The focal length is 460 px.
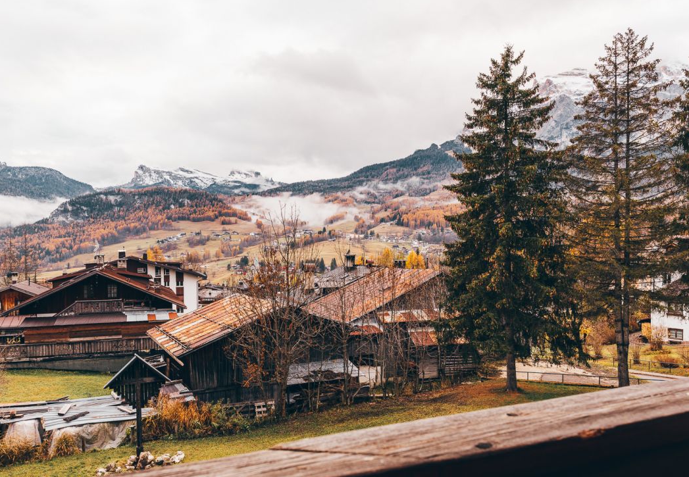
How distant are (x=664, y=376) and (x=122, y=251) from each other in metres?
53.5

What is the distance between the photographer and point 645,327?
150 feet

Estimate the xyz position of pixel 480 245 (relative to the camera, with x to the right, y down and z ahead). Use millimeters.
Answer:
(6955, 375, 23997)

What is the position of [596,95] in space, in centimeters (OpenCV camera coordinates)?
(1325, -753, 2532)

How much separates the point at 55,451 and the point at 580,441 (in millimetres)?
20709

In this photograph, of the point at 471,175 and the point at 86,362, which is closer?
the point at 471,175

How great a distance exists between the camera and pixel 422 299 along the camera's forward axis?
2957cm

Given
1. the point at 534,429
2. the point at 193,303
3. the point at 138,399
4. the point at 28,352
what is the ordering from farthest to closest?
the point at 193,303 > the point at 28,352 > the point at 138,399 > the point at 534,429

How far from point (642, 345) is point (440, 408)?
1227 inches

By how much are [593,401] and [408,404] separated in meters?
23.2

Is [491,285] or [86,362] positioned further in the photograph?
[86,362]

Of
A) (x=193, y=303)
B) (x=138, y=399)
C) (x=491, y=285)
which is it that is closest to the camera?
(x=138, y=399)

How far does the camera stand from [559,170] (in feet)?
78.5

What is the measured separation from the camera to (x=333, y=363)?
25.0 m

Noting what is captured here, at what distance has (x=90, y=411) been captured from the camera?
782 inches

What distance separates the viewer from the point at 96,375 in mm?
31422

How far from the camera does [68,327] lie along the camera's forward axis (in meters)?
34.6

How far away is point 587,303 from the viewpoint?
2379 centimetres

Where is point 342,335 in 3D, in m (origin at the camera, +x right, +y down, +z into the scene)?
(-0.13, 5.03, 23.41)

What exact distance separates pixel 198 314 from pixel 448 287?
14.0 metres

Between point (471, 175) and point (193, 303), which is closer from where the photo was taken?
point (471, 175)

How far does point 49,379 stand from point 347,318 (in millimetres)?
20452

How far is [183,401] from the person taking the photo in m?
19.2
